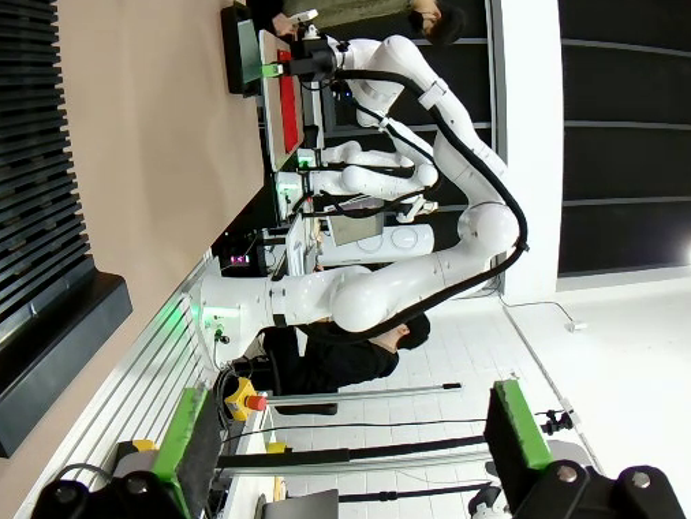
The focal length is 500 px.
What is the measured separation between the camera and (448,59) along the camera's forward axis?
186.78 inches

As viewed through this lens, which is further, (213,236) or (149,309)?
(213,236)

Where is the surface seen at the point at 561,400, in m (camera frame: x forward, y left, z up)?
(3.670, -1.763, -1.159)

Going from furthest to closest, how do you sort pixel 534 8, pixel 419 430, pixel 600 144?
pixel 600 144 > pixel 534 8 > pixel 419 430

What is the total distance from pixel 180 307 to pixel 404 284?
1.470 feet

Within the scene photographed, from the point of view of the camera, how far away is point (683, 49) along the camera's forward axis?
4.402 meters

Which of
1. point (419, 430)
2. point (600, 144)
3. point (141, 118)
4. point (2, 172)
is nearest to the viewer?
point (2, 172)

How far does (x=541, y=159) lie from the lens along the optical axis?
477.2cm

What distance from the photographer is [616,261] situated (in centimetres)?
544.8

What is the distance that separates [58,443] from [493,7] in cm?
512.1

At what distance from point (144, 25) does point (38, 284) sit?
0.357 meters

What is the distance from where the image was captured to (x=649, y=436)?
3.171 m

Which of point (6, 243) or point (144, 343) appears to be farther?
point (144, 343)

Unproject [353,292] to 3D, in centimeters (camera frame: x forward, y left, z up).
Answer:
(100.1, -1.5, -6.8)

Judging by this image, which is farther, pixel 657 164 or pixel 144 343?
pixel 657 164

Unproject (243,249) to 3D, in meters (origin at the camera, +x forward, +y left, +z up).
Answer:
(2.863, 0.597, 0.060)

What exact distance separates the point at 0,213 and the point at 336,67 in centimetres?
87.3

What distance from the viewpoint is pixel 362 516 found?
118.96 inches

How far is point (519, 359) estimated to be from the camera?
438.9 centimetres

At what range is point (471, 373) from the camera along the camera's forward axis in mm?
4316

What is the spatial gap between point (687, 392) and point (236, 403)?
4096 mm

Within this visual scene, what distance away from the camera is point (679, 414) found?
327.4 cm

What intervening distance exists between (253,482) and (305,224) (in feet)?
5.380
